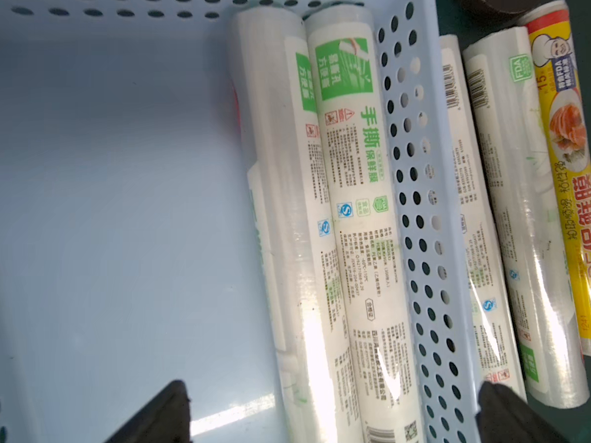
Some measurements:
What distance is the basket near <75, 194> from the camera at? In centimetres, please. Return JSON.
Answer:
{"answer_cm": 20.1}
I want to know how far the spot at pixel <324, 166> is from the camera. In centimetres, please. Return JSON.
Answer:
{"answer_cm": 19.2}
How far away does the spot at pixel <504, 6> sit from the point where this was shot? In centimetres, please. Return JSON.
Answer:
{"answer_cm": 25.2}
